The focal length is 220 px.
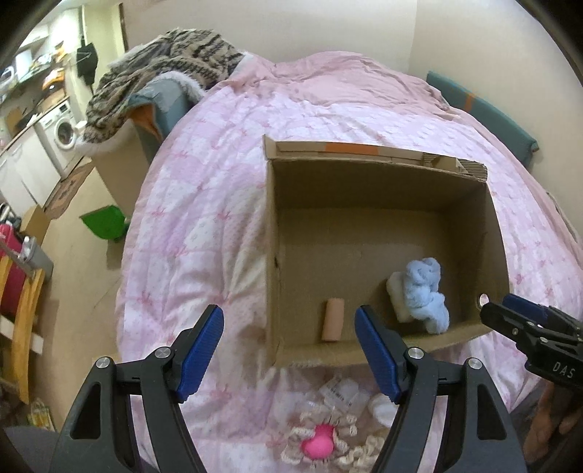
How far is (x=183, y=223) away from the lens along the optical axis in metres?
0.32

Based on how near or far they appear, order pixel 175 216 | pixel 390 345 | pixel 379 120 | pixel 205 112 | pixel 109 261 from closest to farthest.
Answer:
pixel 390 345 < pixel 175 216 < pixel 205 112 < pixel 379 120 < pixel 109 261

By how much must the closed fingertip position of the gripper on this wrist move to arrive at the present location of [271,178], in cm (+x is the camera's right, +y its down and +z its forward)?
(-1.6, -9.9, 7.2)

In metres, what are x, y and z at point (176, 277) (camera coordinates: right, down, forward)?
(-0.156, 0.041, 0.281)

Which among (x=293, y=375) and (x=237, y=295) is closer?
(x=293, y=375)

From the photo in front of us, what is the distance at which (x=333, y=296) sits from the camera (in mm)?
264

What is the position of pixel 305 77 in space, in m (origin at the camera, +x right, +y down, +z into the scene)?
(0.092, -0.971, 1.008)

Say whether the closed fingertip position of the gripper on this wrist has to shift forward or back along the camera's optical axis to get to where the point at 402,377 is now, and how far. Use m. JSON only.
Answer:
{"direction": "back", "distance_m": 0.068}

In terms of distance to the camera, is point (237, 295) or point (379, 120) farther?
point (379, 120)

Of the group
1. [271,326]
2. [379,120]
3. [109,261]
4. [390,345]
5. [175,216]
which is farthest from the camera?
[109,261]

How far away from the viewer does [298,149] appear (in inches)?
14.14

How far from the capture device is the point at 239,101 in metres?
0.61

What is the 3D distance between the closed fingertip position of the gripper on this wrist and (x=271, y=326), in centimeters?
4.5

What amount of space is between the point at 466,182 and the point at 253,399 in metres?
0.36

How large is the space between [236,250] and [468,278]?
0.34m

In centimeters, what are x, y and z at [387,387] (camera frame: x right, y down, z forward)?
(3.6, 5.2, 6.5)

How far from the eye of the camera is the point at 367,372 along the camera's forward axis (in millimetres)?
217

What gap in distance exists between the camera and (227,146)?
1.425ft

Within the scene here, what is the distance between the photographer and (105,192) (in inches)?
46.96

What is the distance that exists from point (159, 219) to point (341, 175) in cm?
26.4

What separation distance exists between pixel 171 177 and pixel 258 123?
0.990 ft

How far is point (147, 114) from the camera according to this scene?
0.33m

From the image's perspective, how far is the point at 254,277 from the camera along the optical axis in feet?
0.94

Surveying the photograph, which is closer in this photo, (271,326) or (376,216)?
(271,326)

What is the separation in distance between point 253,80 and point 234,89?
21.0 cm

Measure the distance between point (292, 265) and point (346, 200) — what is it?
4.29 inches

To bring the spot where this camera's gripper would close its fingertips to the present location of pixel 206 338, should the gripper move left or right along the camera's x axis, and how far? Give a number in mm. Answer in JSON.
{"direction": "left", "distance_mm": 37}
